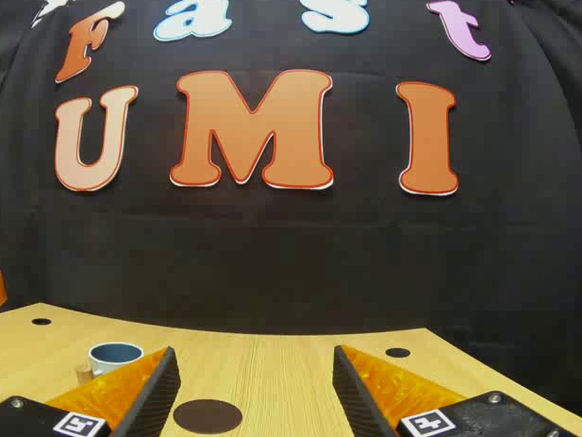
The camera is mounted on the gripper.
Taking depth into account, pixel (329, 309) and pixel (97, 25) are 122.1 cm apart.
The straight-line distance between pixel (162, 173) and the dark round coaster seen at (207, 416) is 57.5 cm.
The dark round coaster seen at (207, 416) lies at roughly 32.2 cm from the camera.
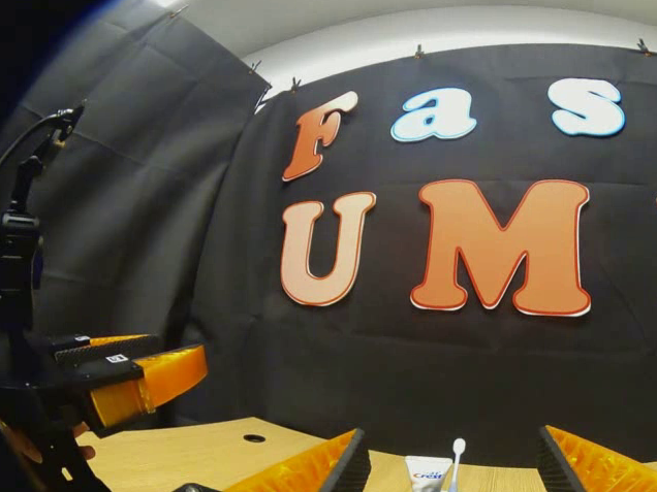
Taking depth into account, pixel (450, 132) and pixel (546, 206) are 33.7 cm apart.
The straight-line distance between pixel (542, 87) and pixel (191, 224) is 112.2 cm.
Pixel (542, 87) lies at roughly 65.3 cm from the camera.
